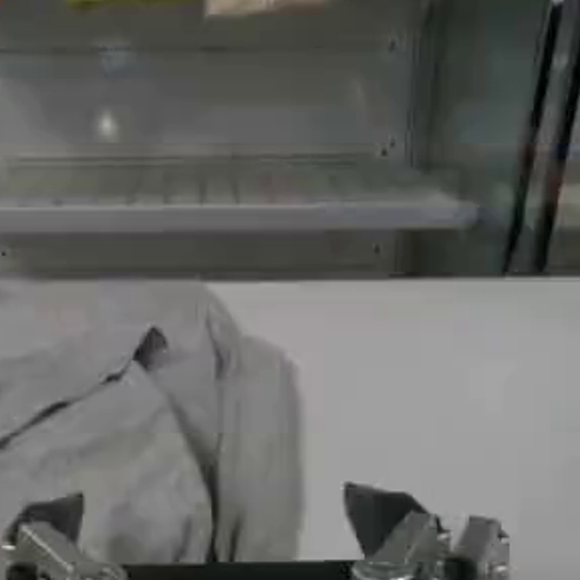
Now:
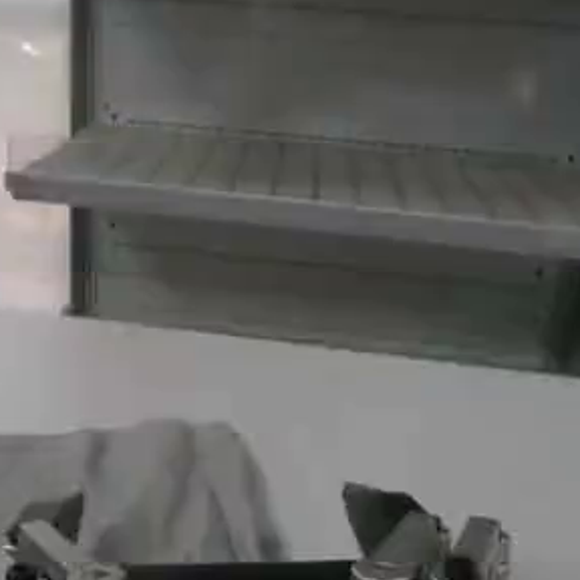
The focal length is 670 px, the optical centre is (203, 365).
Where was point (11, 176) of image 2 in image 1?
out of view
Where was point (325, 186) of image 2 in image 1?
[176, 193]
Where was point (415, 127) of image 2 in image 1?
[254, 140]
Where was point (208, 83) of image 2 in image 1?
[72, 120]
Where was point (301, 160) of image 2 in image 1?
[156, 176]
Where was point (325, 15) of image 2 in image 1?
[163, 53]
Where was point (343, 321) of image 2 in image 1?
hidden
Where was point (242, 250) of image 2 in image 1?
[123, 262]
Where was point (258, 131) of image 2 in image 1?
[122, 157]
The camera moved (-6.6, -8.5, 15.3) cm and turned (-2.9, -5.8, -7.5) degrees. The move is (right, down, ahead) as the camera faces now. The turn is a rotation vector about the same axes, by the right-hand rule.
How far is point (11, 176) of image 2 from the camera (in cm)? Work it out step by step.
Same point in image 1: out of view, so can't triangulate
Depth ~ 89.8 cm
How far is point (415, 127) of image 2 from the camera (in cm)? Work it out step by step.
Same point in image 1: (254, 140)
Lens distortion: small
With the camera's turn undone = (254, 140) rotated by (2.9, 5.8, 7.5) degrees = (357, 111)
Parallax in x = 357 - 415 = -58 px
Pixels from centre = 357 - 203 = 154 px
Depth = (focal length * move right - pixels from centre * move ahead) / parallax = (670 * (-6.6) - 154 * 15.3) / (-58) = (-4422 - 2356.2) / (-58) = -6778.2 / (-58) = 116.9 cm
